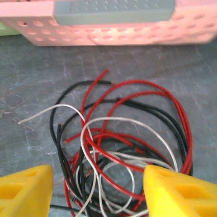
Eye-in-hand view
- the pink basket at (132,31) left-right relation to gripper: right
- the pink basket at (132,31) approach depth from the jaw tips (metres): 0.104
